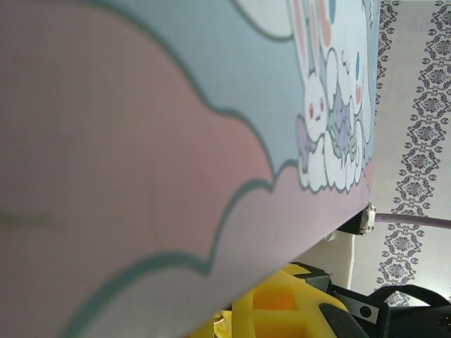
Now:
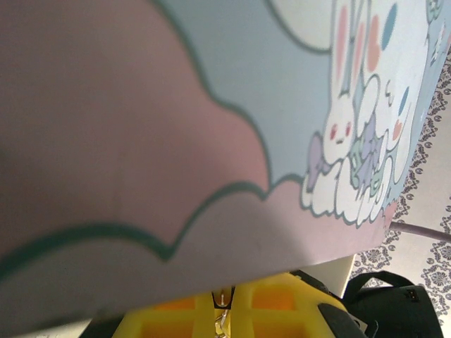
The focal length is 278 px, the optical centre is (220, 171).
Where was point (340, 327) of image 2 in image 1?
on the gripper
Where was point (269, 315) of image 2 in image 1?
on the gripper
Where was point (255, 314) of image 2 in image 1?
on the gripper
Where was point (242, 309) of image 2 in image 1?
on the gripper
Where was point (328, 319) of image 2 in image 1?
on the gripper
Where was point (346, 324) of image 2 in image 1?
on the gripper
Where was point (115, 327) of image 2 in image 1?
on the gripper
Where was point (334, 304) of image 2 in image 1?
on the gripper
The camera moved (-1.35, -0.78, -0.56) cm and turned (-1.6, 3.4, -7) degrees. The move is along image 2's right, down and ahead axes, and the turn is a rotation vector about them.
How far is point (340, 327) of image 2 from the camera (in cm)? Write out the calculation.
Match in image 1: it moves with the camera, so can't triangulate
Depth by eye ≈ 5.5 cm
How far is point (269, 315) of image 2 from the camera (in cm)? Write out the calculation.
Match in image 1: it moves with the camera, so can't triangulate
Depth by eye ≈ 5.9 cm
